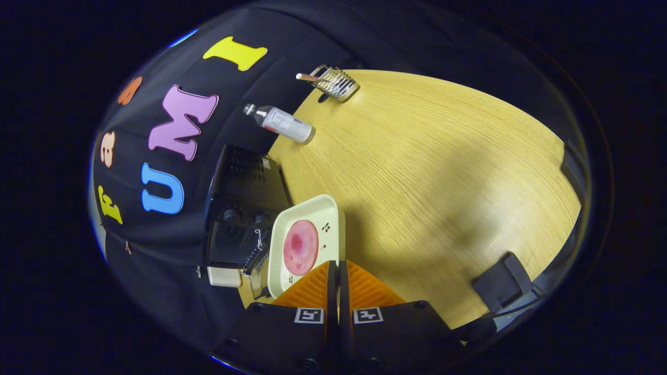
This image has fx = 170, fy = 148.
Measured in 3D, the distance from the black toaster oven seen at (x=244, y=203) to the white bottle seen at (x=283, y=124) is 23.0 cm.
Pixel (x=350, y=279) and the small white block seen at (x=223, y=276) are 75.4 cm apart.
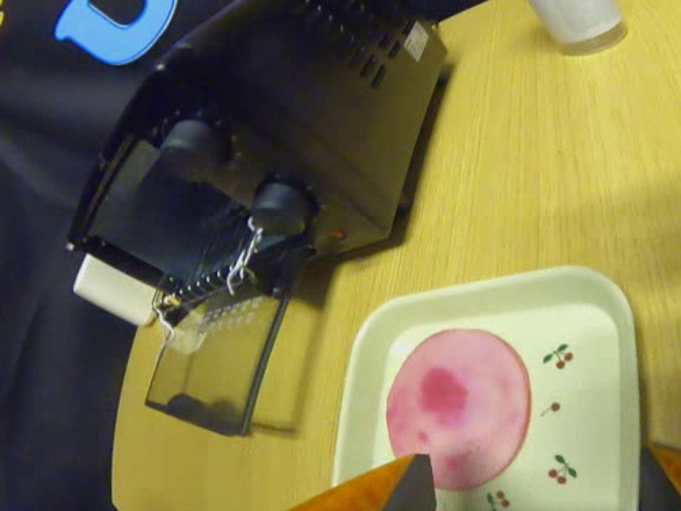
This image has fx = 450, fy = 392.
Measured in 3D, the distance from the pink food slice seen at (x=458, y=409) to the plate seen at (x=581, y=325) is 7.2 cm.
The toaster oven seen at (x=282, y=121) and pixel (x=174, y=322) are 31.5 cm apart.
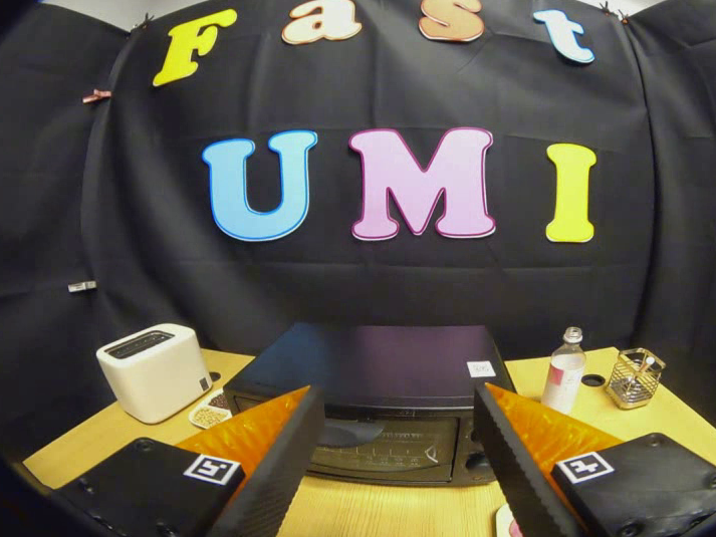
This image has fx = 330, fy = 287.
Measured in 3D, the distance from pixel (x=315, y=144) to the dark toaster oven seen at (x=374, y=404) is 73.4 cm.
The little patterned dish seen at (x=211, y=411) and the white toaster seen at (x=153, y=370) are 13.8 cm apart.
